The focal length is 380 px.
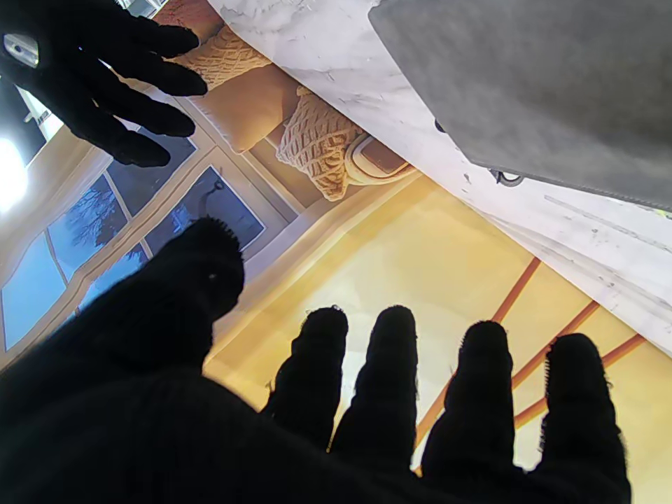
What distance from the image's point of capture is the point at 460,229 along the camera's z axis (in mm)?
585

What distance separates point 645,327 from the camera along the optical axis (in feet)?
1.408

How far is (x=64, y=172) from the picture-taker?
1.034 meters

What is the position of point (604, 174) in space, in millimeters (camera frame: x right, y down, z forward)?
(173, -50, 238)

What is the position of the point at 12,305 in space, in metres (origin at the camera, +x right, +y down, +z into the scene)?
(-0.761, 0.127, 0.925)

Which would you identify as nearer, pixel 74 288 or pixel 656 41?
pixel 656 41

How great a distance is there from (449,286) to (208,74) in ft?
2.523

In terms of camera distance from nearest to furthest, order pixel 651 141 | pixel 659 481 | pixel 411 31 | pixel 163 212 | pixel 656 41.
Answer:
pixel 656 41 → pixel 651 141 → pixel 411 31 → pixel 659 481 → pixel 163 212

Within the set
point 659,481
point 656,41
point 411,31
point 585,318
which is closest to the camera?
point 656,41

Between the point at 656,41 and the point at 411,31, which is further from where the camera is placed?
the point at 411,31

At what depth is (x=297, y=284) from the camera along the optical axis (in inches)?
24.67

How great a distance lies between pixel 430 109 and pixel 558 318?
33.3 cm

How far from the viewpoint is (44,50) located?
0.626 ft

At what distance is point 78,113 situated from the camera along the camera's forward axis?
0.237 meters

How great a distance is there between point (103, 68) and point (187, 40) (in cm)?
6.2

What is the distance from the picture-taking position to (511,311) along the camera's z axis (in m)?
0.514

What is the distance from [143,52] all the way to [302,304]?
1.368ft

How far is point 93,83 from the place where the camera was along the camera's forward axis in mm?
258

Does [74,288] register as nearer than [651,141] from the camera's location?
No

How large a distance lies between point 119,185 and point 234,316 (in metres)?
0.511

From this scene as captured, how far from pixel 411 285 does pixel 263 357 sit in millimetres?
253

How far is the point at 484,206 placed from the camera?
508mm

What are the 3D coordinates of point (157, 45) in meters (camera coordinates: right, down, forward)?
(-0.123, -0.142, 0.268)
